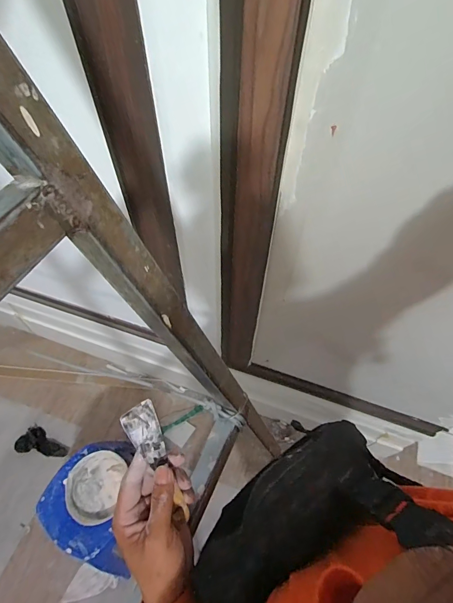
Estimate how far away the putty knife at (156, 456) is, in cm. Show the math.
Opposite edges: (143, 400), (187, 521)
Real size across the line of sight ~ 14.1 cm
Size in the image = sqrt((187 - 143)**2 + (521 - 400)**2) = 129 px
Focal length ~ 360 px
Depth = focal length * real size / size in the image = 360 * 14.1 / 129 = 39.3 cm
